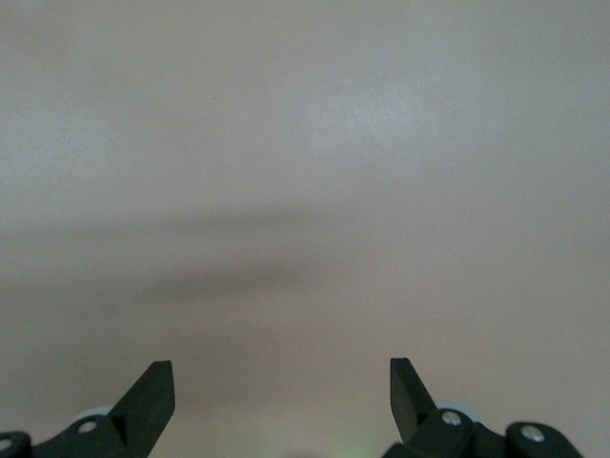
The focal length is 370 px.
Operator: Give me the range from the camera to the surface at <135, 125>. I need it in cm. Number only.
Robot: 57.8
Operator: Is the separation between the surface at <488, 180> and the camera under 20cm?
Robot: No.
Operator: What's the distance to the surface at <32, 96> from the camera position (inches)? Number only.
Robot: 22.7
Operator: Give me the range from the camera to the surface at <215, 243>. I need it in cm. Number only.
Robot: 61.2
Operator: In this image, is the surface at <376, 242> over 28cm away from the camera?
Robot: Yes.
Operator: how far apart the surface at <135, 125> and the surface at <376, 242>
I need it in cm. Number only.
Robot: 42.6
